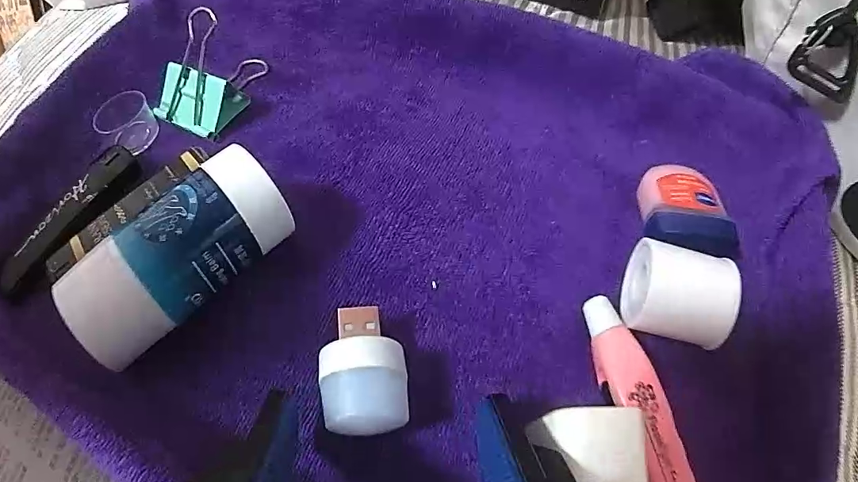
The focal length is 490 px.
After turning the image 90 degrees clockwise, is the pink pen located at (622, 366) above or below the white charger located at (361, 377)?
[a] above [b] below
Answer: b
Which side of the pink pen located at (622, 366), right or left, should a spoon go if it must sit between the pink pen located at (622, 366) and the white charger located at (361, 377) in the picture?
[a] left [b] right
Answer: a
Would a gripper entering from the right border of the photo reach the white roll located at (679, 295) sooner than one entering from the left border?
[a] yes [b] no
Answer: a
